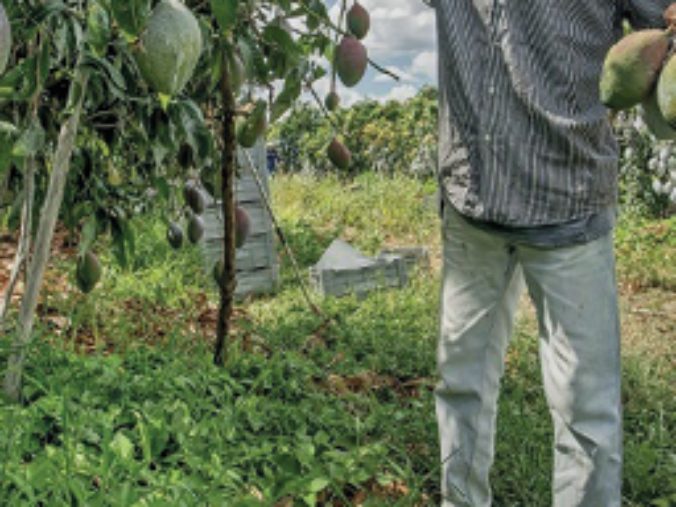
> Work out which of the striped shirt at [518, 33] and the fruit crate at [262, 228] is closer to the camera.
That would be the striped shirt.
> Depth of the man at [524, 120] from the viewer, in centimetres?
Roughly 211.6 centimetres from the viewpoint.
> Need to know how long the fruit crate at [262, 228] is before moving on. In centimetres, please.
Looks like 63.5 centimetres.
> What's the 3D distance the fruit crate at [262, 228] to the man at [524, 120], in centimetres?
Close to 278.0 centimetres.
